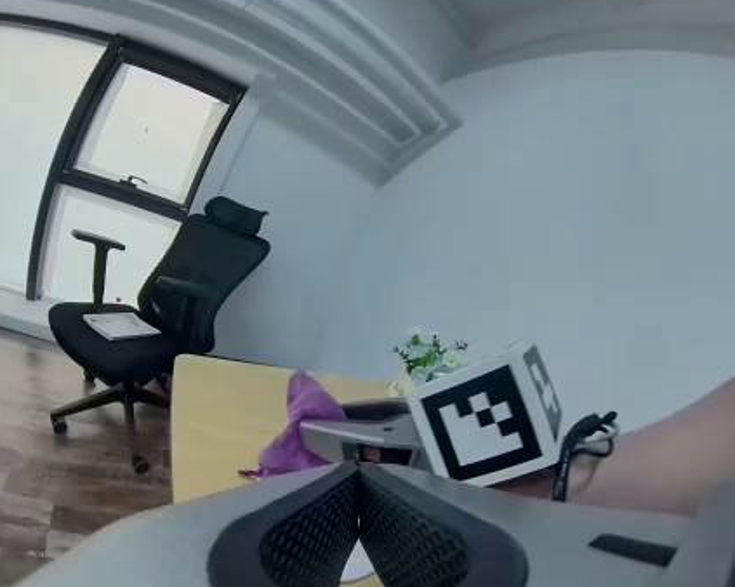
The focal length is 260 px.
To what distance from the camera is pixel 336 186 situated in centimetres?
173.6

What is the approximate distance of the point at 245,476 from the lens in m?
0.217

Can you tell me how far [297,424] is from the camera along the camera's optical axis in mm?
213

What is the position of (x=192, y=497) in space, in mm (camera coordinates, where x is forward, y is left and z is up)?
(165, 160, -179)

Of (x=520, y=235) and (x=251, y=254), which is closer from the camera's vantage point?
(x=520, y=235)

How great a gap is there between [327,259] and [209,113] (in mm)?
1267

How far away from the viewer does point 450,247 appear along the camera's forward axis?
1.259 metres

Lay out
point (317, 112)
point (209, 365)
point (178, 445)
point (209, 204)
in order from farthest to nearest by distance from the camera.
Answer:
point (317, 112) > point (209, 204) > point (209, 365) > point (178, 445)

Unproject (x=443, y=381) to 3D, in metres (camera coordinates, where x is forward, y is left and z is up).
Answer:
(0.135, -0.042, -0.047)

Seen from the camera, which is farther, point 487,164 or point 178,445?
point 487,164

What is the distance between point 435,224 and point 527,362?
1.349 m

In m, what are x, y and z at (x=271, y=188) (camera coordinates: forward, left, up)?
(1.519, 0.569, 0.649)

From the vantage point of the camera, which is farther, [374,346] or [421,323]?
[374,346]

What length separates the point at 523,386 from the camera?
11.7 centimetres

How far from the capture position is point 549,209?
3.086 ft

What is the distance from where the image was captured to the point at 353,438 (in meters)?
0.168

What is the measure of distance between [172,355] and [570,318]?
1460 mm

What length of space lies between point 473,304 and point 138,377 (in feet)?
4.258

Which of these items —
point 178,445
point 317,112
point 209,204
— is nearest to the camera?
point 178,445

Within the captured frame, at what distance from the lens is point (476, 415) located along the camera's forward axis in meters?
0.123

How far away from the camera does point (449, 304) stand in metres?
1.167

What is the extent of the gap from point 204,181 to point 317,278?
3.039 feet

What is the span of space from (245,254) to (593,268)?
1424mm
